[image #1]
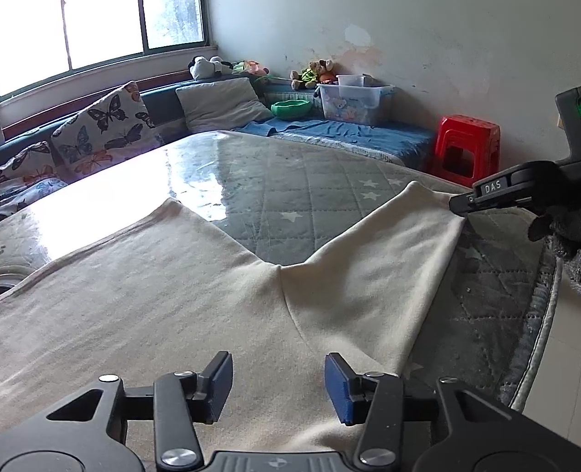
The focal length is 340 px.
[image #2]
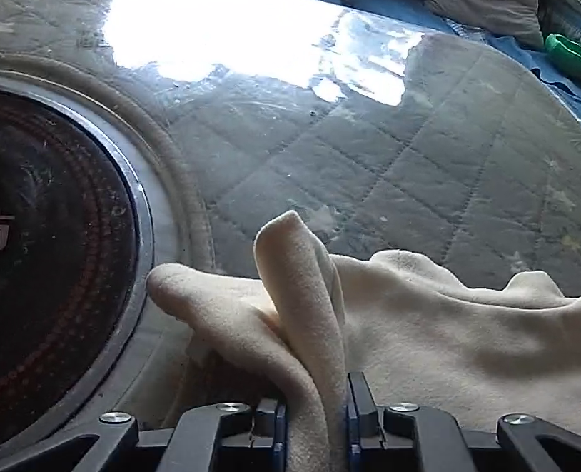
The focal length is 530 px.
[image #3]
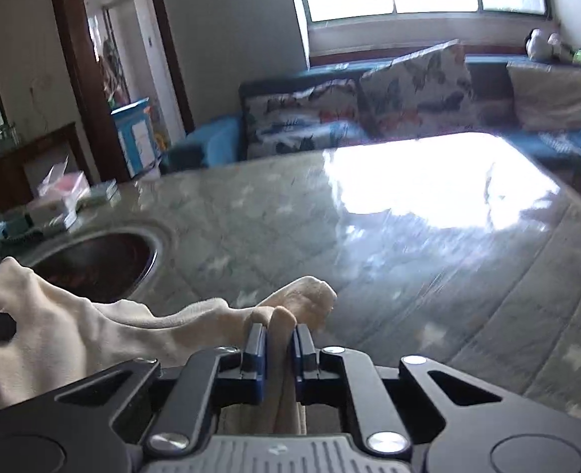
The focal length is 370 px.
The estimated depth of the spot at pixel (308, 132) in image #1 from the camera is 1.82 m.
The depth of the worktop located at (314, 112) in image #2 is 0.34 m.
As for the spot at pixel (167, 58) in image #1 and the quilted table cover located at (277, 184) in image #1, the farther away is the spot at pixel (167, 58) in image #1.
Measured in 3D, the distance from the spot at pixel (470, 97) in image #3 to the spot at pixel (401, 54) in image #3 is 0.64 m.
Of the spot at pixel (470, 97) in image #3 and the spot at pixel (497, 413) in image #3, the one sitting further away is the spot at pixel (470, 97) in image #3.
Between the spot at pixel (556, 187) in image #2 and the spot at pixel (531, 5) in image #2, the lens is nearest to the spot at pixel (556, 187) in image #2.
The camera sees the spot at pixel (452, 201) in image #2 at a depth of 0.32 m.
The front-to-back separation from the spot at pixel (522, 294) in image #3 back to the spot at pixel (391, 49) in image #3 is 1.86 m.
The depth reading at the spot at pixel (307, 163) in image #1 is 0.48 m.
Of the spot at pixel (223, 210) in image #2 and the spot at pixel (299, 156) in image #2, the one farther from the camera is the spot at pixel (299, 156) in image #2.
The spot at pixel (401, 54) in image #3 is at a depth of 2.08 m.
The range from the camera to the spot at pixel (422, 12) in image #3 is 2.23 m.
